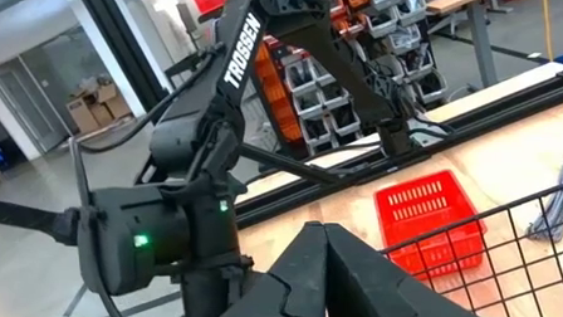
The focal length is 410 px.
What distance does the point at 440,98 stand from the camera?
249.5 cm

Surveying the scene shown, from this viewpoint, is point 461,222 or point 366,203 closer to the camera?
point 461,222

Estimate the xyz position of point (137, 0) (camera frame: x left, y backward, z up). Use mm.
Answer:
(1665, -4733, 1823)

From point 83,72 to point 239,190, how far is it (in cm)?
551.6

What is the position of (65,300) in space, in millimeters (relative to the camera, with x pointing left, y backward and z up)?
(1363, -2528, -895)

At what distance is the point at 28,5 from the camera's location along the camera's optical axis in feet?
15.846

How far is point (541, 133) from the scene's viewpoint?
656 millimetres

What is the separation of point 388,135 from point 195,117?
1.529 feet

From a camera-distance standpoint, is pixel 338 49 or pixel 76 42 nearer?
pixel 338 49

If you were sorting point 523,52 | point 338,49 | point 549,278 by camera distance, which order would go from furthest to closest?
point 523,52 > point 338,49 > point 549,278

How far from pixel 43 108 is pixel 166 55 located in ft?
5.819

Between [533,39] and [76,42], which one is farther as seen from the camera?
[76,42]

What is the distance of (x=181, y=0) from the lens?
475.5 cm

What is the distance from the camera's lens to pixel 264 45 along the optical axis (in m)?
2.482

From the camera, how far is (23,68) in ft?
16.526

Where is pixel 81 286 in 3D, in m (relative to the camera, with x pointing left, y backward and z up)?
(1.303, -2.606, -0.831)

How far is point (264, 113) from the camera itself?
2.816 metres

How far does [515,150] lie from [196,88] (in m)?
0.526

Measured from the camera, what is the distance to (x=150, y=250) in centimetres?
29.6

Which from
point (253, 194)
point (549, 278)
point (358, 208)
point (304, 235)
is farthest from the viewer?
point (253, 194)

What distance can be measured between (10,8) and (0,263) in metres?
3.085

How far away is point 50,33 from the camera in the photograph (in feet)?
16.191
